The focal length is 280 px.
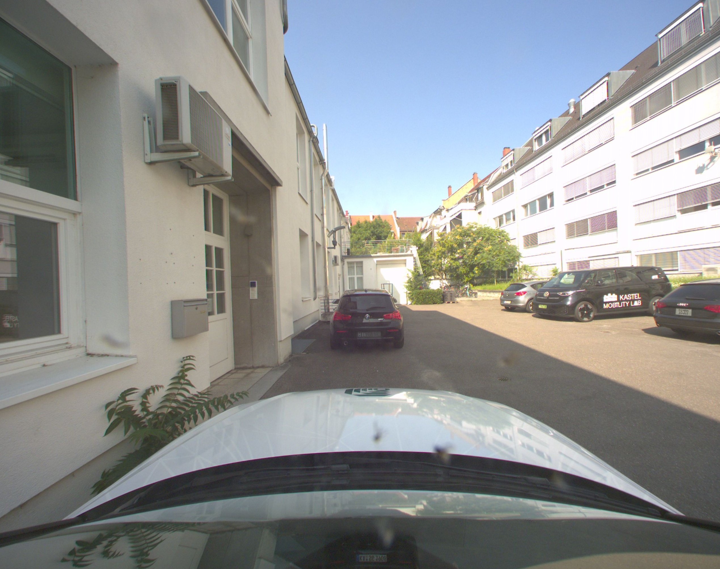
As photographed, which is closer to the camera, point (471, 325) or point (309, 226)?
point (471, 325)

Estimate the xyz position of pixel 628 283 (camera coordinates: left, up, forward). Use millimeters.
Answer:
(-9709, 49, 9841)

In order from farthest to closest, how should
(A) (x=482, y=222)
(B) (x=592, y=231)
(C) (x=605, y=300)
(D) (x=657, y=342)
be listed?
(A) (x=482, y=222) > (B) (x=592, y=231) > (C) (x=605, y=300) > (D) (x=657, y=342)

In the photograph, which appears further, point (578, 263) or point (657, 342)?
point (578, 263)

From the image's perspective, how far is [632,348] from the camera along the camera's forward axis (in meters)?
5.86

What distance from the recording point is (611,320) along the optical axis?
954 centimetres

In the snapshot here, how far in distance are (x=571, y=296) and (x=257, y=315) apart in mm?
10354

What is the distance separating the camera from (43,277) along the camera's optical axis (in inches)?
84.5

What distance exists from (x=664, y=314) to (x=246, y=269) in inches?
387

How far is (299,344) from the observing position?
7251 mm

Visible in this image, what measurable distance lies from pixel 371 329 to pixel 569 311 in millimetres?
7993

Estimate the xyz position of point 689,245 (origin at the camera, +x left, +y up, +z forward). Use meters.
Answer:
(-17.40, 2.02, 14.30)

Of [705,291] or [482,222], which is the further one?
[482,222]

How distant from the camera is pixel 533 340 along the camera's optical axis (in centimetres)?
689

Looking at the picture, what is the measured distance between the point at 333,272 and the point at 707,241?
19506mm

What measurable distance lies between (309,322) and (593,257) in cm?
2148

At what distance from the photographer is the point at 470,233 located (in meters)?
28.3

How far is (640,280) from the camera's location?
32.6ft

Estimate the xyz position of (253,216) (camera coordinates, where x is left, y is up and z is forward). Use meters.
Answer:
(2.02, 1.27, 5.23)

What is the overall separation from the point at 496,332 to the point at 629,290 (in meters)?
5.77

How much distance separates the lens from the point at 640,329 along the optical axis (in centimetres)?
797

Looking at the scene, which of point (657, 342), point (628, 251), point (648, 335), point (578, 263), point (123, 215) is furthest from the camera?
point (578, 263)

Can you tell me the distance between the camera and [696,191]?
47.1 ft
